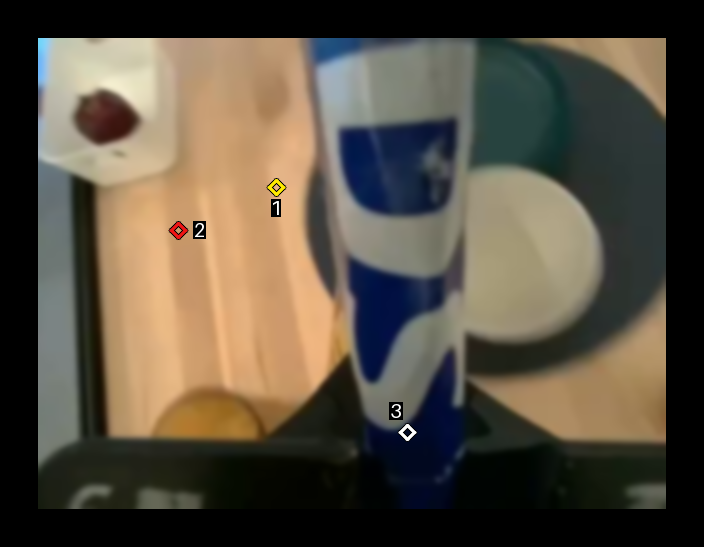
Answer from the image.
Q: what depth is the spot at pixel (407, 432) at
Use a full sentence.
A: Relative to the camera, the spot at pixel (407, 432) sits at a depth of 60 mm.
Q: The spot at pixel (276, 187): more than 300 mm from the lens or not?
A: Yes
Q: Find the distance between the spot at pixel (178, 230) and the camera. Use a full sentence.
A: Measured from the camera, the spot at pixel (178, 230) is 513 mm away.
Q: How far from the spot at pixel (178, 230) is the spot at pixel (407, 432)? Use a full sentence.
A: The spot at pixel (407, 432) and the spot at pixel (178, 230) are 509 mm apart.
